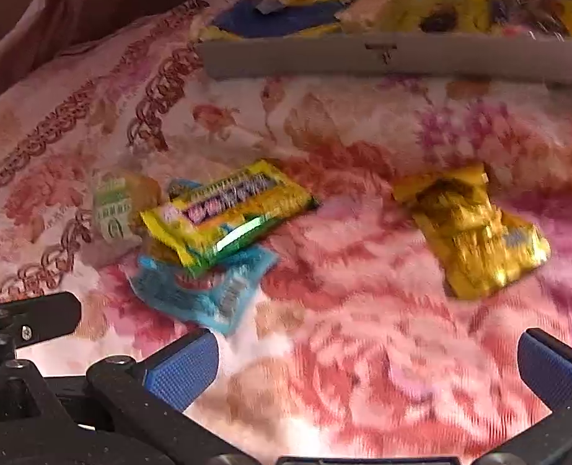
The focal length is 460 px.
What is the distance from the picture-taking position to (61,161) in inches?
17.02

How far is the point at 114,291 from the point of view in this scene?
29.6cm

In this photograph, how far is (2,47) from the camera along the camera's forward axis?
1.779 ft

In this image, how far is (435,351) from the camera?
0.744ft

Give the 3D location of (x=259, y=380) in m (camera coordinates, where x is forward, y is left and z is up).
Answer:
(0.218, 0.014, -0.072)

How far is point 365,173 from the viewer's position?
1.070 ft

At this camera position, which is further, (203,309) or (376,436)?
(203,309)

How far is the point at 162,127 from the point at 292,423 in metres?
0.297

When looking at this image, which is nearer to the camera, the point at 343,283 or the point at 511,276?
the point at 511,276

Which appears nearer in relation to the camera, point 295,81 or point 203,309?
point 203,309

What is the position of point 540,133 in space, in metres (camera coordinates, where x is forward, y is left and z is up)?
(0.269, -0.167, 0.066)

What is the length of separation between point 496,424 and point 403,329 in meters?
0.076

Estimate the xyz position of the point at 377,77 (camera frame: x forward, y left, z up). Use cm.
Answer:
(33.7, -6.8, 11.9)

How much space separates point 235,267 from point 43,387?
198 millimetres

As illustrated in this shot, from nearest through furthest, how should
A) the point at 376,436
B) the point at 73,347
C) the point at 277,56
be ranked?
the point at 376,436, the point at 73,347, the point at 277,56

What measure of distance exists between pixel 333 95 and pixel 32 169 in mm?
315

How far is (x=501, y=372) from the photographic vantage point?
0.203 metres

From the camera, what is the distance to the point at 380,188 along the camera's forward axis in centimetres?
31.7

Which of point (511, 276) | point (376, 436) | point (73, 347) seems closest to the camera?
point (376, 436)

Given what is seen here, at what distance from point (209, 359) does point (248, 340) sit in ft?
0.400

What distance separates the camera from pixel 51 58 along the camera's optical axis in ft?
2.146

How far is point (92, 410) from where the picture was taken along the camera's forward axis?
0.281 ft

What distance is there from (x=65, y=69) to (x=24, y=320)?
55.2 cm
